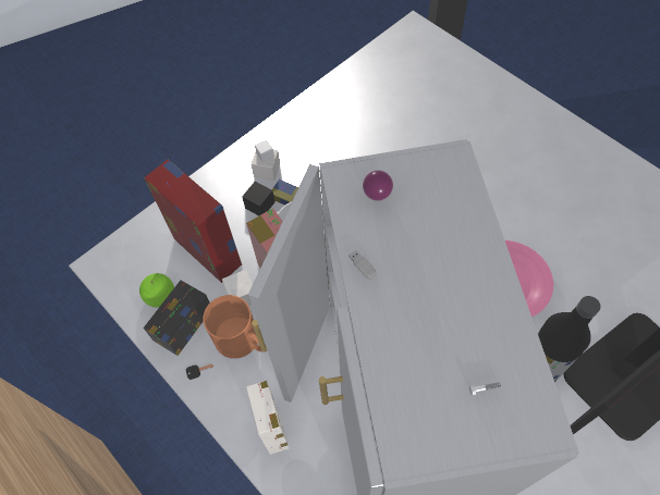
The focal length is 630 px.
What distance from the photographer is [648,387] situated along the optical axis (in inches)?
46.63

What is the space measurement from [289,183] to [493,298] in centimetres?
74.4

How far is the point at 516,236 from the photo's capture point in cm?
136.2

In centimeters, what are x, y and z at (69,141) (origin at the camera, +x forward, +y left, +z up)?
(268.2, 112.2, 45.4)

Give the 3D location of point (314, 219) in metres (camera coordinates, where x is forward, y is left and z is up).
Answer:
(0.938, 0.024, 0.042)

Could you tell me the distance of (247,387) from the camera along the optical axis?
1042mm

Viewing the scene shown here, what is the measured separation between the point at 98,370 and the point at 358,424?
1.712m

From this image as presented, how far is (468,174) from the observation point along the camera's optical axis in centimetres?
85.9

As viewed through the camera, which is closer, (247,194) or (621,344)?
(621,344)

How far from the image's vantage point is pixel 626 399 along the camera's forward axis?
117.5 cm

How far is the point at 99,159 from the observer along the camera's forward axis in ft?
8.630

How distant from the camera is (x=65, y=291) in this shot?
7.645 ft

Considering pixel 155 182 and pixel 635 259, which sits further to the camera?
pixel 635 259

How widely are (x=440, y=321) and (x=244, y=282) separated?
59.7cm

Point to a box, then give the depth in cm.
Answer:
[194,219], 113.3 cm

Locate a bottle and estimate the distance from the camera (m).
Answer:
[567, 335], 1.015 m

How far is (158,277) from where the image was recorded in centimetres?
127.0

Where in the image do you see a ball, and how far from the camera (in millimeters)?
(378,185), 811 millimeters

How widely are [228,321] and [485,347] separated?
0.669 meters
